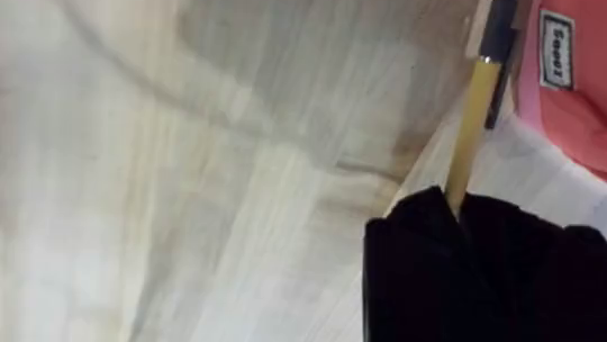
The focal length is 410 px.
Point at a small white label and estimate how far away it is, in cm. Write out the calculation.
Position in the image: (555, 25)
Edges: (556, 14), (556, 88)
Span in pixels = 88 − 14 = 74 px
Actual span ≈ 3.3 cm
Distance from the camera = focal length × actual span / span in pixels = 410 × 3.3 / 74 = 18.3 cm
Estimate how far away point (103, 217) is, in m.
0.265
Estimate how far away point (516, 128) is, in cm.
24.6
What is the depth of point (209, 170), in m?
0.250
